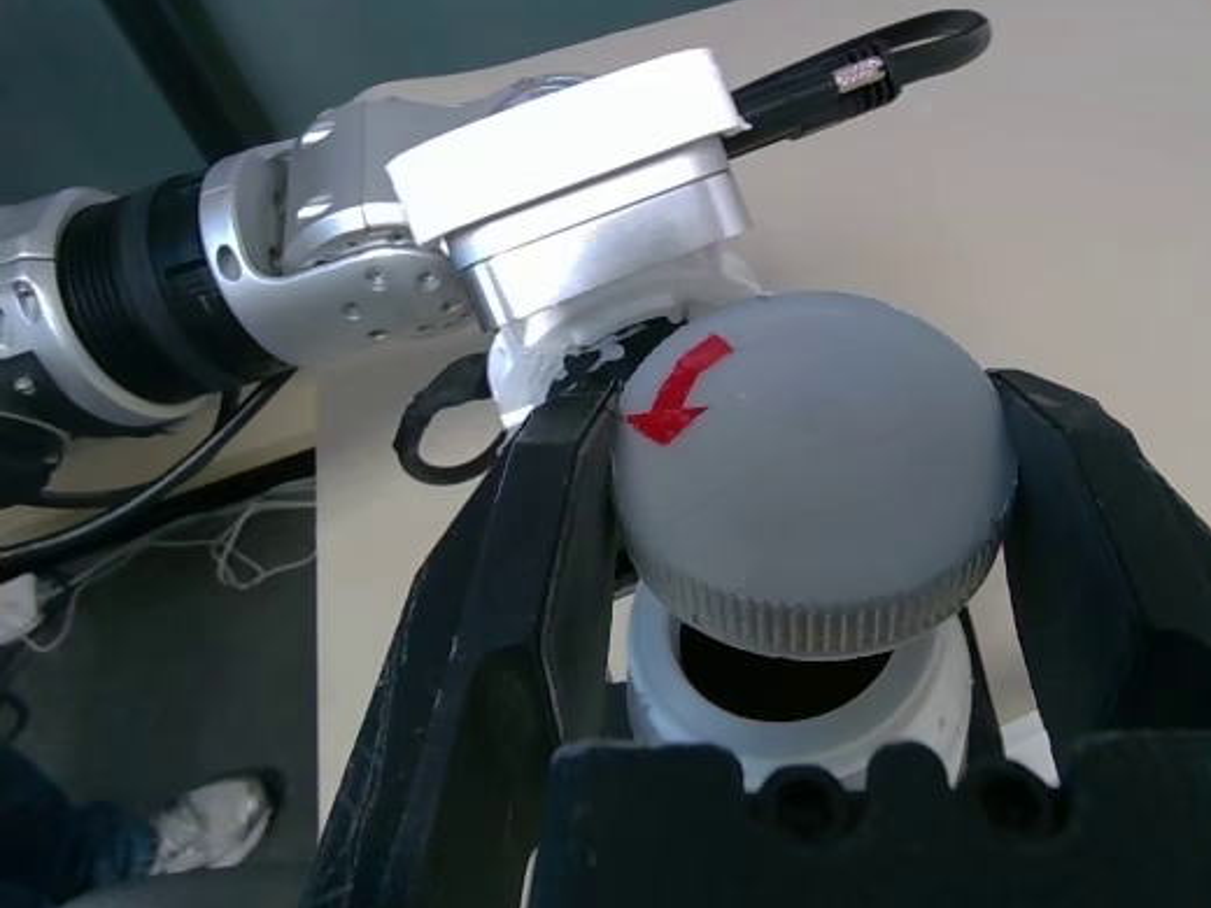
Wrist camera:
how wide is the grey round lid near (816, 457), more than 4 inches? (Y/N)
=> N
I want to know how far the grey round lid near (816, 457) is from the camera. Roughly is fine. Write numbers in words.
=> four inches
